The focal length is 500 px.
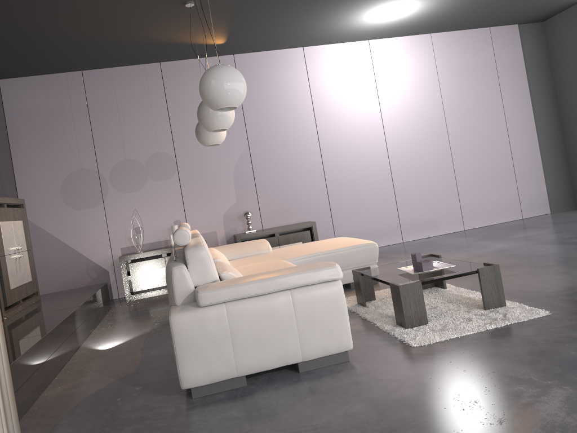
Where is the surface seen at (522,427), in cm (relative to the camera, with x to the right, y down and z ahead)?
(82, 83, 175)

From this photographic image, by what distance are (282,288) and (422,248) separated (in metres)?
4.11

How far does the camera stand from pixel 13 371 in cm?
268

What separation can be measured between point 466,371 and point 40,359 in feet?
8.30

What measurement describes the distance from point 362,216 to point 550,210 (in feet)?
10.2

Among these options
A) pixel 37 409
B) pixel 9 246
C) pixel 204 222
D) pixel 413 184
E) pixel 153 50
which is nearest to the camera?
pixel 37 409

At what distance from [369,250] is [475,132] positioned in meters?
3.91

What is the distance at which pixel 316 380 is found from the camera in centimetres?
251

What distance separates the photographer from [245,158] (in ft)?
22.6

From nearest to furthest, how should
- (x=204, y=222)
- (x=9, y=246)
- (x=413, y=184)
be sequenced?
1. (x=9, y=246)
2. (x=204, y=222)
3. (x=413, y=184)

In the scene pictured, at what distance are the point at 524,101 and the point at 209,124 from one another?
5.80m

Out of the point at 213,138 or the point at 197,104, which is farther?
the point at 197,104

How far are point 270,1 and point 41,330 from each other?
12.5 ft

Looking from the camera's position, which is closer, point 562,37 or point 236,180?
point 236,180

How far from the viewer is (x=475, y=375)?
2.25 m

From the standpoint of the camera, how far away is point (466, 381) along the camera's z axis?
7.23ft

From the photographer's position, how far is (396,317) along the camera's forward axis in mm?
3177

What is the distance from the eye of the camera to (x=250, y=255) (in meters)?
5.02

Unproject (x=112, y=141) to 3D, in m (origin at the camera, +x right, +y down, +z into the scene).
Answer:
(-2.30, -0.65, 6.54)

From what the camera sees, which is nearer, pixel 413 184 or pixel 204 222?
pixel 204 222

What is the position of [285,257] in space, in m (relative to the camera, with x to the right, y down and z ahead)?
(-0.02, 0.60, 4.50)

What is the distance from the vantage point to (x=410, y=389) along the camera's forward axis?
2.22 m

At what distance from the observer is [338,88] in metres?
7.18
